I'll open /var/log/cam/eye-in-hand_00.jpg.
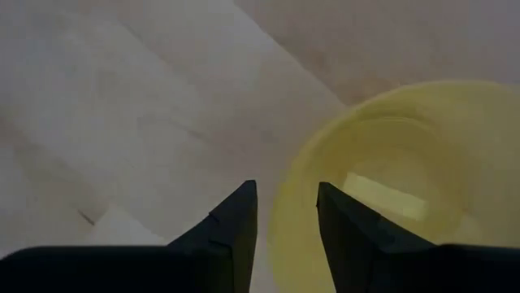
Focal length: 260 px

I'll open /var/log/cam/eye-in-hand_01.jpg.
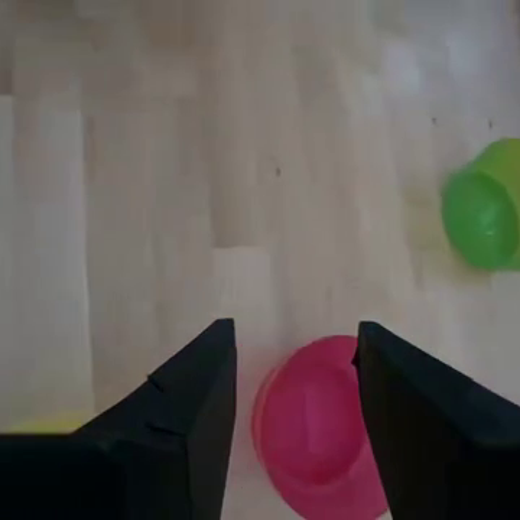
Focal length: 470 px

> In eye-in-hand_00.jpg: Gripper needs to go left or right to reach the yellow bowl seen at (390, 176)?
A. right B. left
A. right
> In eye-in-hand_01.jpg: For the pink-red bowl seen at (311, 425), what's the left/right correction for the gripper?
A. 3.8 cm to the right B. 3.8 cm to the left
A. 3.8 cm to the right
